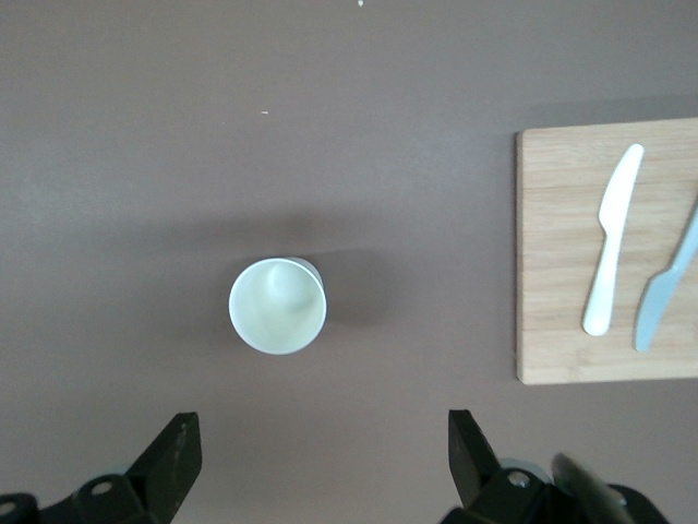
what depth is the surface at (388, 254) at
A) 6.3 centimetres B) 11.7 centimetres C) 39.9 centimetres D) 21.6 centimetres
-> C
Depth reading at the surface at (107, 359)?
A) 42.2 centimetres B) 19.3 centimetres
-> A
Estimate the distance from the camera to the surface at (235, 140).
A) 62.4 centimetres B) 38.7 centimetres
-> B
does the surface at (498, 376) sit further than 20 centimetres away from the lens
A) Yes B) No
-> A
the depth at the surface at (243, 96)?
A) 22.0 centimetres B) 38.0 centimetres C) 7.4 centimetres D) 12.8 centimetres
-> B
I want to know how far the surface at (397, 121) is from the camera.
A) 21.8 centimetres B) 7.1 centimetres C) 38.0 centimetres D) 12.5 centimetres
-> C
